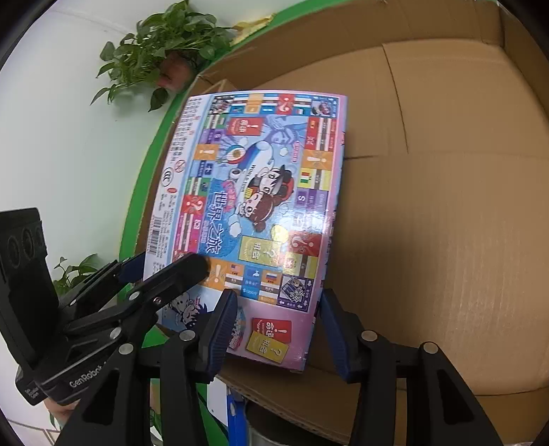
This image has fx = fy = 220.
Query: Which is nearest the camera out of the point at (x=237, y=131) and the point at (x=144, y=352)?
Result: Going with the point at (x=144, y=352).
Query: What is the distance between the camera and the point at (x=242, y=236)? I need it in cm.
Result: I'd estimate 13.6 centimeters.
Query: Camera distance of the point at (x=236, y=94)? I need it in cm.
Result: Roughly 15.6 centimeters.
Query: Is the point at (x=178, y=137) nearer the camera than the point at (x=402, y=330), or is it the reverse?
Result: The point at (x=402, y=330) sits closer.
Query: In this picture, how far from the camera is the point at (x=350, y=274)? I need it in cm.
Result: Approximately 16.1 centimeters.
